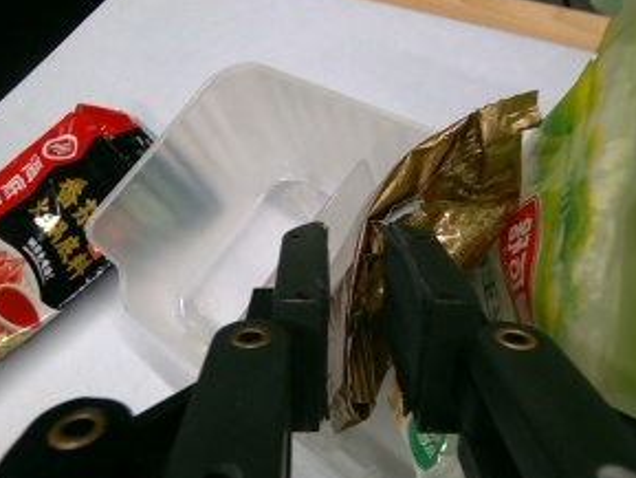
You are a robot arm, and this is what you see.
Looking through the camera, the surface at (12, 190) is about three hundred forty-eight millimetres away.
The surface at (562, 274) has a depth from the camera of ninety-nine millimetres.
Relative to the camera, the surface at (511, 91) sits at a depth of three hundred seventeen millimetres.
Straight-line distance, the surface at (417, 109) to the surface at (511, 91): sixty-two millimetres.
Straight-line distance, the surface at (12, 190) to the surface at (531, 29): four hundred millimetres.
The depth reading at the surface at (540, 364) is sixty-five millimetres.
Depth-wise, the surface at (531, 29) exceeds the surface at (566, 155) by two hundred fifty-five millimetres.
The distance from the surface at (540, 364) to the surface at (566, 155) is fifty-four millimetres.
